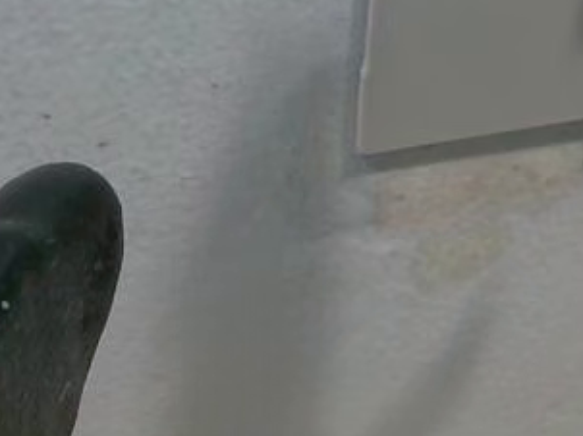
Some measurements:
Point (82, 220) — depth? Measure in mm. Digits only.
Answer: 89
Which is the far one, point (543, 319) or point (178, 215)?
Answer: point (543, 319)
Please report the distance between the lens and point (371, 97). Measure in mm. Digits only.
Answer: 229
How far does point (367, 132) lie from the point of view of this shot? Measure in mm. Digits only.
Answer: 234
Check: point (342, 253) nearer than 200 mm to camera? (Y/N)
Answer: N.
